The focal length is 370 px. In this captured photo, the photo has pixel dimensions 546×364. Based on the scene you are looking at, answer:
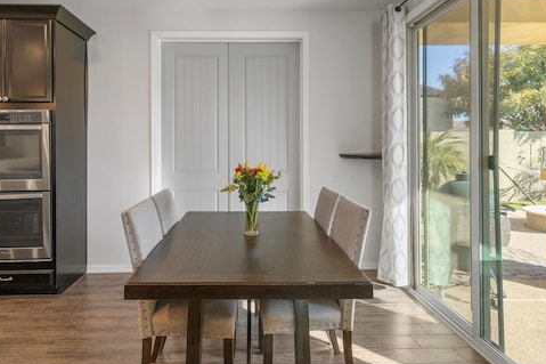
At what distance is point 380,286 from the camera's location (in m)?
3.42

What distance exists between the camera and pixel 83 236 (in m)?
3.57

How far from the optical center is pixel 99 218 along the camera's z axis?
11.9 feet

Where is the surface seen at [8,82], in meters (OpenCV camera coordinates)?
(-2.18, -0.82, 2.89)

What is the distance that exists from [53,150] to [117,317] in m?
1.46

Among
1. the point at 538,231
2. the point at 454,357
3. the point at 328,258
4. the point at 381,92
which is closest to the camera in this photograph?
the point at 328,258

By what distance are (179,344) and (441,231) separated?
2.09m

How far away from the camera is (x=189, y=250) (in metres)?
1.72

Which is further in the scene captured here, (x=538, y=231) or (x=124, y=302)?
(x=124, y=302)

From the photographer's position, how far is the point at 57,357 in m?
2.19

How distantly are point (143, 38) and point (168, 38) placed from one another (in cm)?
25

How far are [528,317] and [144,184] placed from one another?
123 inches

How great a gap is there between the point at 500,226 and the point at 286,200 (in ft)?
6.65

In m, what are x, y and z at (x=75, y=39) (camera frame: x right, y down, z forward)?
(-1.83, -1.32, 3.28)

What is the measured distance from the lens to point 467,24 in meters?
2.53

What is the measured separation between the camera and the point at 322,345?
2429 millimetres

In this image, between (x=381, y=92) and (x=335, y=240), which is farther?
(x=381, y=92)

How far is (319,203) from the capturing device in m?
2.63

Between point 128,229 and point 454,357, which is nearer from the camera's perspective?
point 128,229

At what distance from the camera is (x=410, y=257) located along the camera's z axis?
11.3 ft

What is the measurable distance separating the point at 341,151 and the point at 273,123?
75 cm

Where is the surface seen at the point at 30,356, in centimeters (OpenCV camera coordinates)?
(-146, 104, 219)

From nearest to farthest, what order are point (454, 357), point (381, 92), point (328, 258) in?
1. point (328, 258)
2. point (454, 357)
3. point (381, 92)
